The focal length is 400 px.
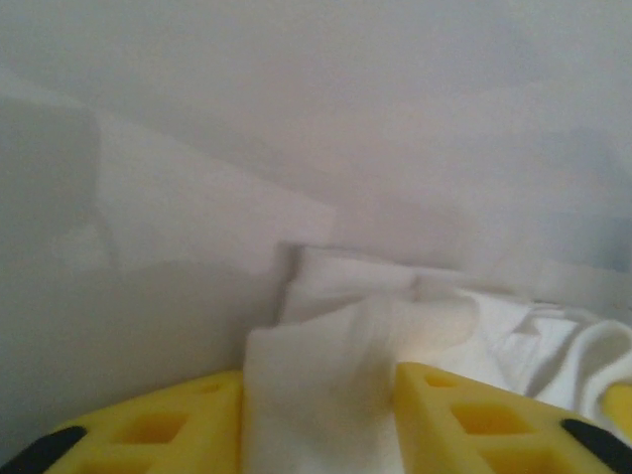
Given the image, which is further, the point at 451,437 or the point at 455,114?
the point at 455,114

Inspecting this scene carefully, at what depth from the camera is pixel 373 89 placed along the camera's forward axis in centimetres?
9.9

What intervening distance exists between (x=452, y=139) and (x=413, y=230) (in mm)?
32

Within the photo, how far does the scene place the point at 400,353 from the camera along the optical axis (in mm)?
98

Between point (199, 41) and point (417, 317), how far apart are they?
7.9 centimetres

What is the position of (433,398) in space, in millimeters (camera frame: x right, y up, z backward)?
(22, -30, -72)

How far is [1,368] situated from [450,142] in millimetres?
119

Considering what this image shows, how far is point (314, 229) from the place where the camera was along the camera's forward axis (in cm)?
9.4

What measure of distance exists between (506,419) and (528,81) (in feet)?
0.41

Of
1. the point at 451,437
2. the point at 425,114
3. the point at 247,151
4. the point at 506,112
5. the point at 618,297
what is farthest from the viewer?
the point at 618,297

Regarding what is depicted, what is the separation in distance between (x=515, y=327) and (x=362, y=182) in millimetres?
97

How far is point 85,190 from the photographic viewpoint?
0.06 meters

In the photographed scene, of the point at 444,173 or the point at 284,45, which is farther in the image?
the point at 444,173

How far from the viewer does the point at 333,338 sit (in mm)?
92

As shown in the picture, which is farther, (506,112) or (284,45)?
(506,112)

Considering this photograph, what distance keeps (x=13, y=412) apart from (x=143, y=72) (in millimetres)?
59

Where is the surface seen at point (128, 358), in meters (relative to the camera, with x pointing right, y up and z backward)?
(-0.034, -0.022, -0.072)

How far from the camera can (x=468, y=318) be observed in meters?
0.11

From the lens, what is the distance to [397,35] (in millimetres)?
101

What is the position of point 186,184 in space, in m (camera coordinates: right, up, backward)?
(-0.024, 0.010, -0.074)

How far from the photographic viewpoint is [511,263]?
156 millimetres

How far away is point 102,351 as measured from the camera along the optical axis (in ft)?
0.23

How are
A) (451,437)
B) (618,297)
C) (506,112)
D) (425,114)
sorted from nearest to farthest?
(451,437) → (425,114) → (506,112) → (618,297)
